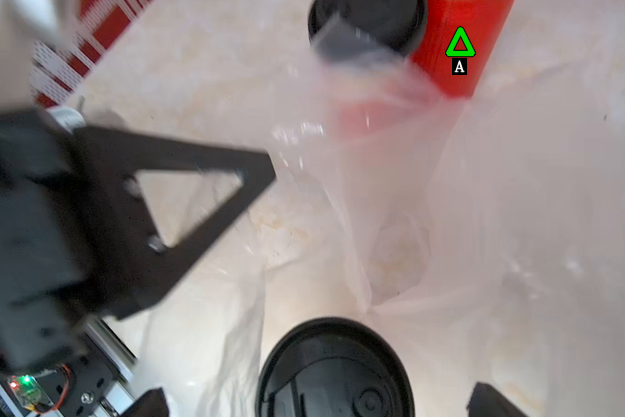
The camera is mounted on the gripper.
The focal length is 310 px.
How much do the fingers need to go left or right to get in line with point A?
right 13.2 centimetres
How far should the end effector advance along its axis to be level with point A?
26.5 centimetres
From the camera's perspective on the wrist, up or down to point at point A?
up
